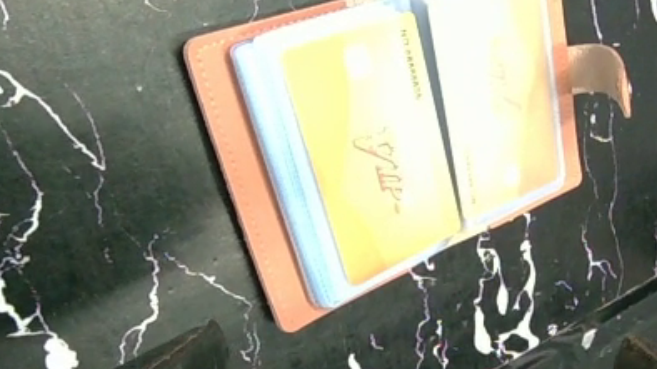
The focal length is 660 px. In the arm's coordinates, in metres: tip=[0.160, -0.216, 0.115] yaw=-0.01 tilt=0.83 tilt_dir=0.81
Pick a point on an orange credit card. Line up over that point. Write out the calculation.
Orange credit card: pixel (361, 90)
Spot straight below the gripper: (256, 247)
Gap right in the picture ~ 0.038 m
Gap up in the picture ~ 0.050 m
Picture right, in the arm's axes = (cos(yaw), sin(yaw)) = (cos(-0.01), sin(-0.01)) = (1.000, -0.010)
Picture up, in the arm's axes = (-sin(yaw), cos(yaw)) = (0.010, 1.000)
Move = gap right * picture right + gap up * picture up = 0.038 * (1.000, -0.010) + 0.050 * (0.010, 1.000) = (0.038, 0.050) m
Target = tip + move = (0.160, -0.216) + (0.038, 0.050) = (0.198, -0.166) m
Distance to move = sqrt(0.038**2 + 0.050**2) = 0.063 m
Lined up before moving (within 0.02 m)? 0.063 >= 0.02, so no
